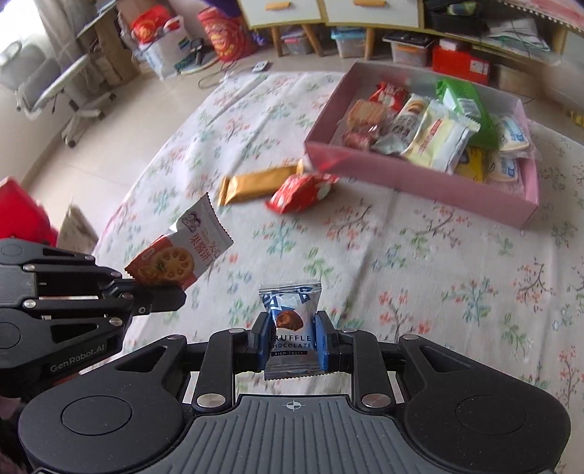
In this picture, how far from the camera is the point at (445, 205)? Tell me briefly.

Somewhere near 265 millimetres.

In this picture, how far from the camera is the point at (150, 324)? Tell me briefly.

Somewhere near 284 millimetres.

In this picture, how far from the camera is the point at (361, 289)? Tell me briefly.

Somewhere near 246 millimetres.

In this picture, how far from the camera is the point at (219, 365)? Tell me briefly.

Somewhere near 71 millimetres.

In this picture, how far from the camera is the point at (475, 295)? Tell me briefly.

Somewhere near 214 millimetres.

